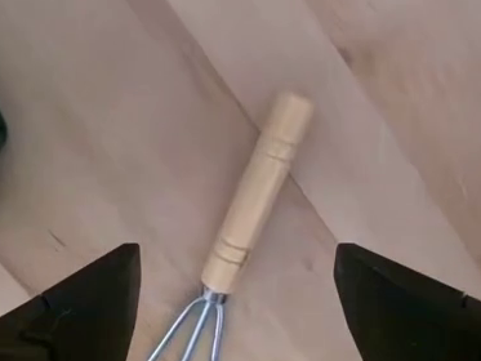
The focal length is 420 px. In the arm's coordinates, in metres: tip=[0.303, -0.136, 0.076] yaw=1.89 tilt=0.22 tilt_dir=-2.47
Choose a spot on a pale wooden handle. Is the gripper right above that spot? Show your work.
Pale wooden handle: at (267, 170)
Where the gripper would land: (240, 215)
Offset right in the image: about 0.012 m
Offset up in the image: about 0.019 m
Image right, in the arm's axes = (cos(yaw), sin(yaw)) = (cos(1.89), sin(1.89)) = (-0.314, 0.949)
Image up, in the arm's axes = (-sin(yaw), cos(yaw)) = (-0.949, -0.314)
Move = offset right * image right + offset up * image up = 0.012 * (-0.314, 0.949) + 0.019 * (-0.949, -0.314) = (-0.022, 0.005) m
Target = tip + move = (0.303, -0.136) + (-0.022, 0.005) = (0.281, -0.131) m
Distance to move = sqrt((-0.022)^2 + 0.005^2) = 0.023 m
Lined up (within 0.02 m)? 0.023 >= 0.02, so no
